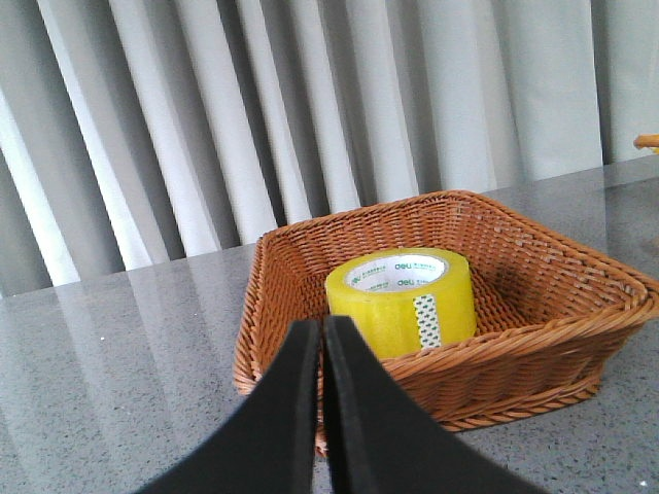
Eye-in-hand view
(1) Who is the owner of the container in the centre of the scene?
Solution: The owner cannot be determined from the photograph.
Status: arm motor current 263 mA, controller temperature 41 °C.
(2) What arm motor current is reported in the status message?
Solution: The reported current is 263 mA.
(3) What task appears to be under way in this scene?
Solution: The task appears to involve placing an item into a basket or removing it from one, although the image does not show which.
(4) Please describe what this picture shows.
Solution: A brown woven basket holding a round yellow object with a pale top stands on a grey speckled surface in front of a white pleated backdrop, with part of an orange-brown object at the right edge.
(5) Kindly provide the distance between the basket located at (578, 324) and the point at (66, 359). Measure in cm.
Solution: Approximately 45.4cm.
